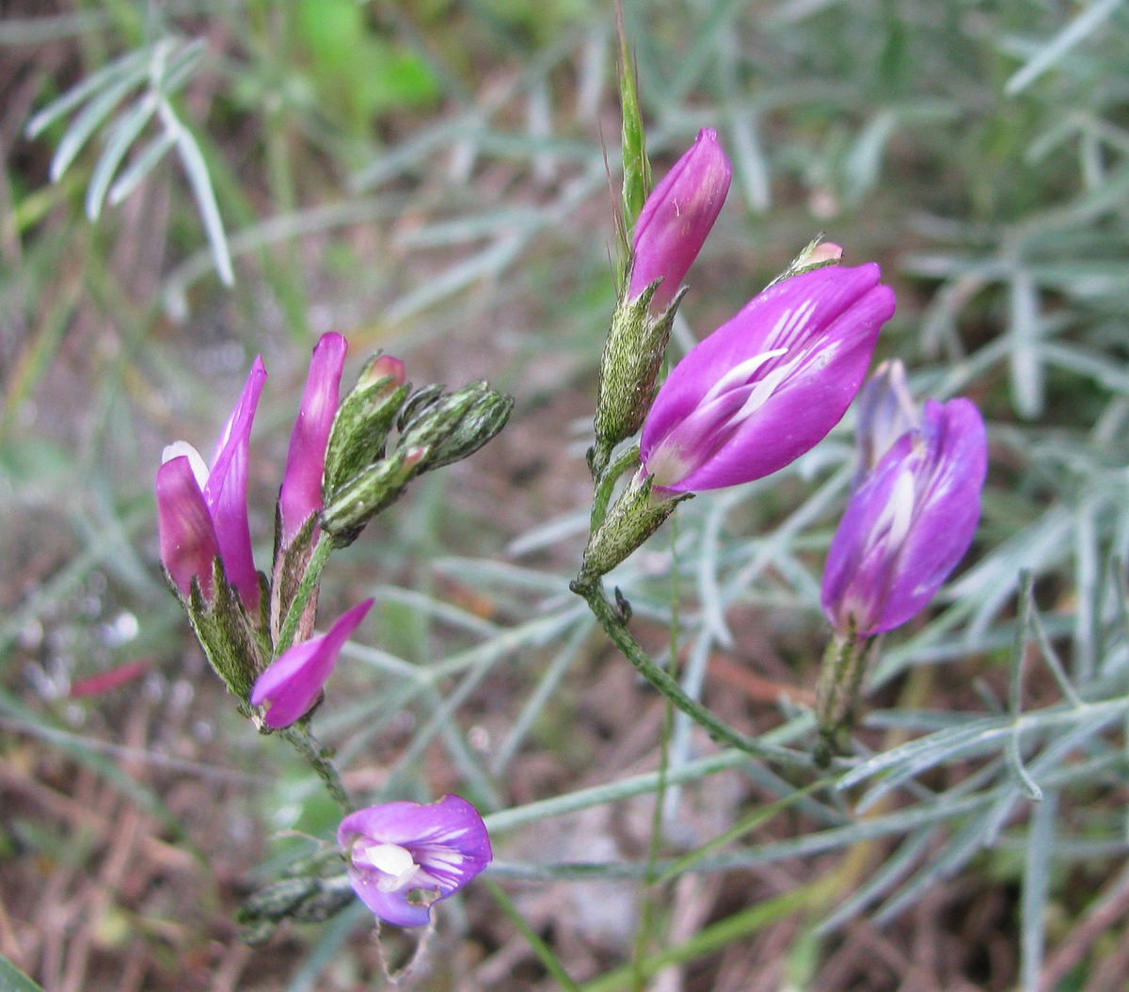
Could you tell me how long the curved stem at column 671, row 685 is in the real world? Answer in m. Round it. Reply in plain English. 0.02 m.
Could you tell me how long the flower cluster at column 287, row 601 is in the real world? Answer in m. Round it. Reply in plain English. 0.04 m or so.
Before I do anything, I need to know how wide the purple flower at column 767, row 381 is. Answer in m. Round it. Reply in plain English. Just about 0.01 m.
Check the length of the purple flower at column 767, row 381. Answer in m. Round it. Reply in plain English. It measures roughly 0.02 m.
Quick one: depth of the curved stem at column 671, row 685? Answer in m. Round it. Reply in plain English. It's roughly 0.10 m from the lens.
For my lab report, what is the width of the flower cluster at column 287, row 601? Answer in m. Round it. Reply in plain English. Maybe 0.02 m.
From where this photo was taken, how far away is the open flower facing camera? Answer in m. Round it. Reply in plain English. Approximately 0.10 m.
